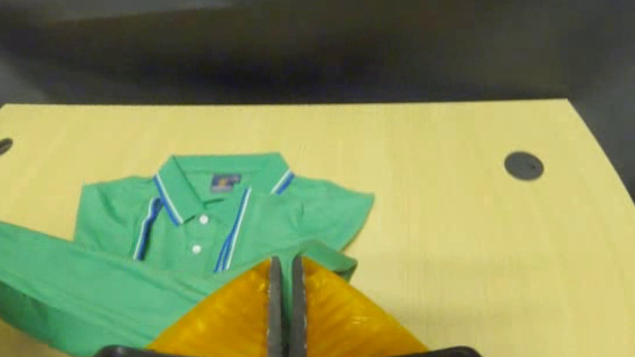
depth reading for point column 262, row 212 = 0.403 meters
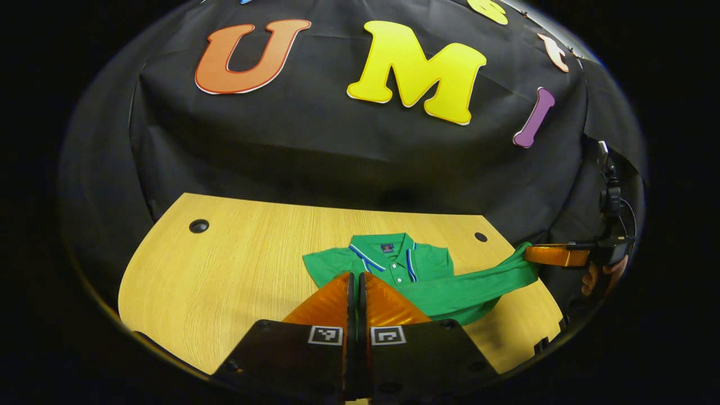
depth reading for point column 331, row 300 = 0.095 meters
